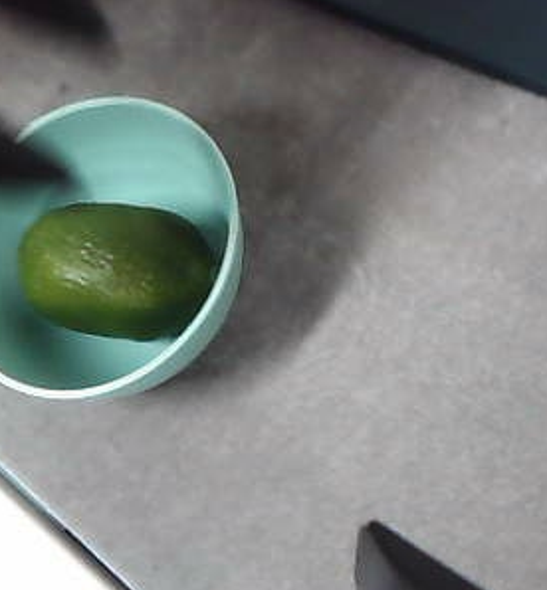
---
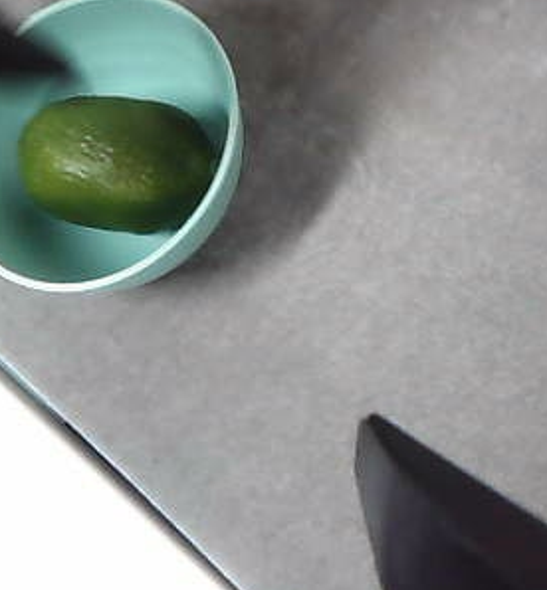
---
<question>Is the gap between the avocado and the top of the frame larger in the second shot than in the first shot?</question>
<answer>no</answer>
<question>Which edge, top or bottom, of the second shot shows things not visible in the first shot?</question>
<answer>bottom</answer>
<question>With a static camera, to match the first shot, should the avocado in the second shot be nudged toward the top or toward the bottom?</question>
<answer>toward the bottom</answer>
